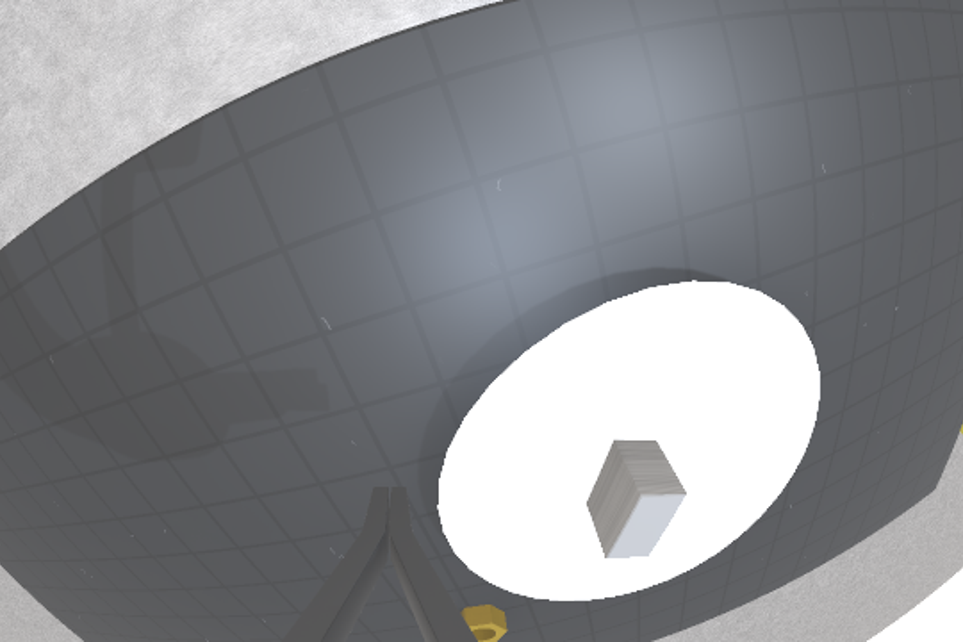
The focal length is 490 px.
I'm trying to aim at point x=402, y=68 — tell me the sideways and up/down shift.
right 3 millimeters and up 128 millimeters
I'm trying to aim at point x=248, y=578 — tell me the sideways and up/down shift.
left 114 millimeters and down 178 millimeters
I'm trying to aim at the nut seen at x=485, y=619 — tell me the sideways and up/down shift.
right 54 millimeters and down 202 millimeters
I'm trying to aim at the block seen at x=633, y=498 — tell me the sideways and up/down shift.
right 109 millimeters and down 49 millimeters
